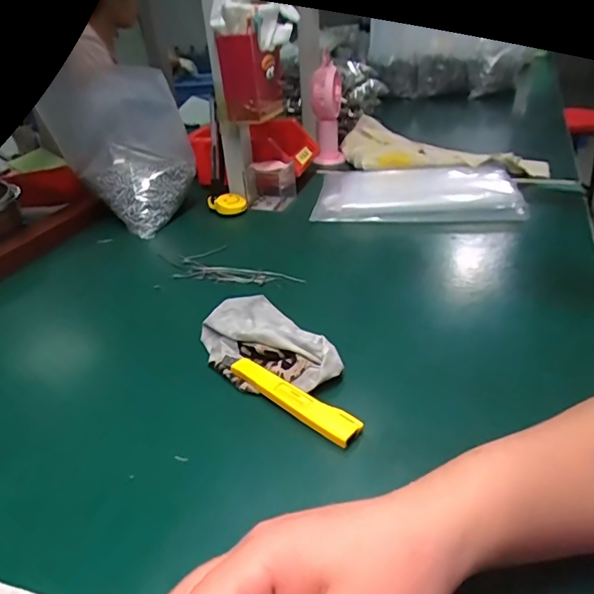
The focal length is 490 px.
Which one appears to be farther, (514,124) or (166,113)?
(514,124)

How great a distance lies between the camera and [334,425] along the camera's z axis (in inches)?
13.13

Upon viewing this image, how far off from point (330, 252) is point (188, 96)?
0.995 meters

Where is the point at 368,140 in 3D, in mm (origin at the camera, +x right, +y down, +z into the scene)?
(128, -280, 878)

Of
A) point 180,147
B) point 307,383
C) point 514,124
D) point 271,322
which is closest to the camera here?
point 307,383

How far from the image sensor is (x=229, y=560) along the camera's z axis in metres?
0.183

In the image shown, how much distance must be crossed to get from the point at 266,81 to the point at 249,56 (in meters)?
0.042

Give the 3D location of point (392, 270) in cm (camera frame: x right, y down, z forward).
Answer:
(11.2, -3.1, 57.3)

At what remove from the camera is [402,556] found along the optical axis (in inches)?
7.12

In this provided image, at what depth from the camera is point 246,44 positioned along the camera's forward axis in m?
0.565

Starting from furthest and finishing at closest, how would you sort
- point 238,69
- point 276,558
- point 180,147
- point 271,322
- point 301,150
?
point 301,150
point 180,147
point 238,69
point 271,322
point 276,558

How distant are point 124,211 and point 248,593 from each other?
56.9cm

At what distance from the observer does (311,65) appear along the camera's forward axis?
3.028 feet

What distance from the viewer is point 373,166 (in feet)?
2.465

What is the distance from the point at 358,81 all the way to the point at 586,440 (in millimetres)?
945

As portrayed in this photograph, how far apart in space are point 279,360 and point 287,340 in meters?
0.018

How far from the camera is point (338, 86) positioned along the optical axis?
0.837 metres

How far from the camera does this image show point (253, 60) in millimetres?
577

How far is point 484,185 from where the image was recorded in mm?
660

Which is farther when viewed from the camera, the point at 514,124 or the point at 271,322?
the point at 514,124

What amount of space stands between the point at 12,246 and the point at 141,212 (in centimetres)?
16.0

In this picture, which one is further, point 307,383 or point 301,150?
point 301,150

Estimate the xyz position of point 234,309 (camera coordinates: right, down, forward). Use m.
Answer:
(-0.055, 0.011, 0.437)
